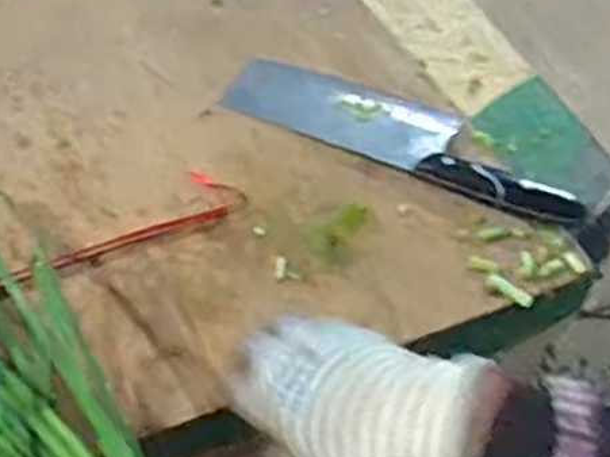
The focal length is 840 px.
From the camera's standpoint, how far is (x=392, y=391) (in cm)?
38.7

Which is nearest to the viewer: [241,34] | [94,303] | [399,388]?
[399,388]

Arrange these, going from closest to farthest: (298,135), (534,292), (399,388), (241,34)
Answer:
1. (399,388)
2. (534,292)
3. (298,135)
4. (241,34)

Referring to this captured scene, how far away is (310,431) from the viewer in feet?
1.296

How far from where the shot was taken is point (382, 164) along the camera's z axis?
63.7 cm

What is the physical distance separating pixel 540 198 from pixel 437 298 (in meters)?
0.114

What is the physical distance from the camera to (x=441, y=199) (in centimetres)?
62.2

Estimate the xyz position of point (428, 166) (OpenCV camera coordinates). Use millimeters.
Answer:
(91, -46, 635)

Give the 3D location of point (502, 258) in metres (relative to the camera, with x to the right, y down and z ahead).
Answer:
(0.135, 0.021, 0.590)

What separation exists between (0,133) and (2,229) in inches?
3.67

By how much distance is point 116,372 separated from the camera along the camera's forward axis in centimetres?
49.8

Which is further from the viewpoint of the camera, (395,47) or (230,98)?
(395,47)

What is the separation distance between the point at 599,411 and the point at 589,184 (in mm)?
364

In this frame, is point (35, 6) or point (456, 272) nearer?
point (456, 272)

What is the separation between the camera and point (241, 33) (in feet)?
2.384

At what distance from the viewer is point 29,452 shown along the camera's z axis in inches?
15.01

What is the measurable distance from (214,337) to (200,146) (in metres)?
0.171

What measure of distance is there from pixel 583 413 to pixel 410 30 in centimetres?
49.8

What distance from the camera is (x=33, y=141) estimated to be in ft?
2.004

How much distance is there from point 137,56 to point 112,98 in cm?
5.7

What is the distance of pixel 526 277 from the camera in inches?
23.22

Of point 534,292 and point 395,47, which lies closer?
point 534,292

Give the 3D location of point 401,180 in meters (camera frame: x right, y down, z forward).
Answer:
(0.070, -0.035, 0.628)
